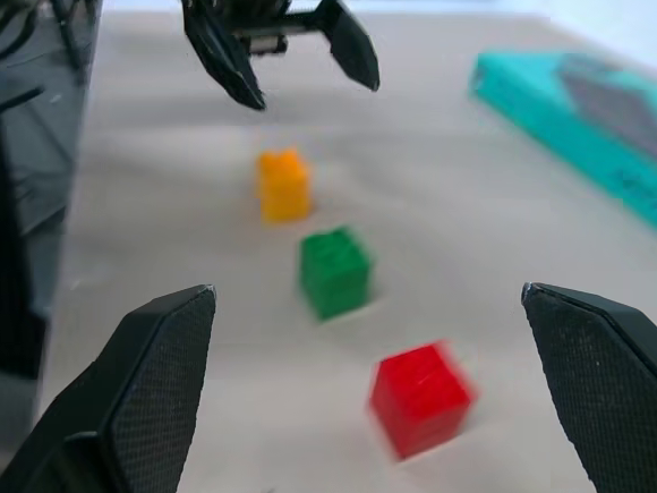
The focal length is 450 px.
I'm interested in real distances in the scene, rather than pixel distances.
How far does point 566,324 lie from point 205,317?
71 mm

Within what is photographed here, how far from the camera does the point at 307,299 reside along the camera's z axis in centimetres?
25.1

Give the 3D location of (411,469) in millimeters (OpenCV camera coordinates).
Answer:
(35, 95, 188)

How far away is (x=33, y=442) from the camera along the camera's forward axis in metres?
0.054

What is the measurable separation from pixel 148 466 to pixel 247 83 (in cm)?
22.1

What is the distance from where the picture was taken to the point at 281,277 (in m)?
0.268

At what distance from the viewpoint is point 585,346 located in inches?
3.04

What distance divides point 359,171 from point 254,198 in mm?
92

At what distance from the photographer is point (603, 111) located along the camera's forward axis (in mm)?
395

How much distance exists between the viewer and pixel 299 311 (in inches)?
9.82

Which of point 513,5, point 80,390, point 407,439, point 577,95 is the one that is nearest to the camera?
point 80,390

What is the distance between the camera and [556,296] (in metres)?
0.087

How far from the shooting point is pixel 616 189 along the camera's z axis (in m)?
0.364

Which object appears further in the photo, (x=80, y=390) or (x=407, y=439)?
(x=407, y=439)

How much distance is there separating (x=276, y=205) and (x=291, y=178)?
0.86 inches

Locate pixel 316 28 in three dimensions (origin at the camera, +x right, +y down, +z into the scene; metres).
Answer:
(-0.008, -0.147, 0.303)

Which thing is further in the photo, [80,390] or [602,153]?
[602,153]

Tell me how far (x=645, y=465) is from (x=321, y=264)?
0.559ft

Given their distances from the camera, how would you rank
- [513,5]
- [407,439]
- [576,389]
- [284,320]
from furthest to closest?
1. [513,5]
2. [284,320]
3. [407,439]
4. [576,389]

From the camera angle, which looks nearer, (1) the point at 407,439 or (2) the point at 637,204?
(1) the point at 407,439

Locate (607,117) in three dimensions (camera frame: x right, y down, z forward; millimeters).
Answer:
(241, -112, 385)

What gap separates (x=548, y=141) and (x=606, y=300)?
1.282 ft

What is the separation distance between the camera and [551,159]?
409 mm
